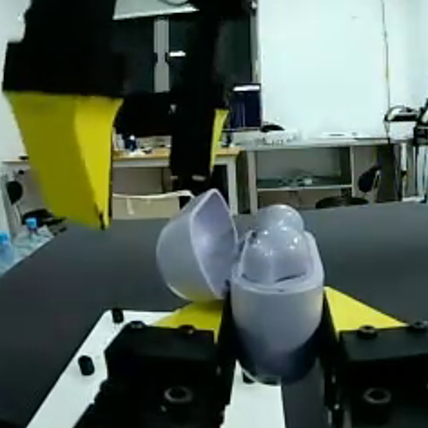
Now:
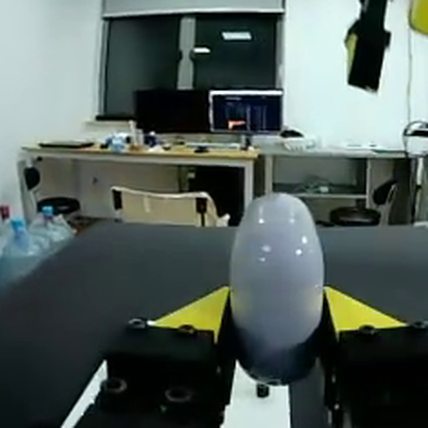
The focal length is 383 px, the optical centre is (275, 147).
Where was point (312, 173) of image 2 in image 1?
[295, 166]
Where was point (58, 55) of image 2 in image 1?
hidden
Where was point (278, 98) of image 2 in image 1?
[256, 93]
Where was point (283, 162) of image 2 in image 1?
[265, 157]
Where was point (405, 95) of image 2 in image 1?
[383, 80]
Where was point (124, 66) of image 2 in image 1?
hidden
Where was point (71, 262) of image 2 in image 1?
[48, 261]
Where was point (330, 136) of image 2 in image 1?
[311, 128]
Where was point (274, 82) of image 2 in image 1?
[251, 78]
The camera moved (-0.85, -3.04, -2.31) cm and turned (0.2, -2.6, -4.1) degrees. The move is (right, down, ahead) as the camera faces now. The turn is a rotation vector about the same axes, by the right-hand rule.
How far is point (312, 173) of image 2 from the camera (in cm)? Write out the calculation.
In image 1: (295, 166)
Lens distortion: small
Without the rotation = (295, 166) rotated by (-0.2, 2.6, 4.1) degrees = (311, 169)
Disparity in y = 169 - 173 = -4 px, too small to triangulate
Estimated depth ≈ 281.3 cm
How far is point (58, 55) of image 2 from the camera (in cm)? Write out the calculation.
In image 1: hidden, so can't triangulate
Estimated depth ≈ 277.8 cm
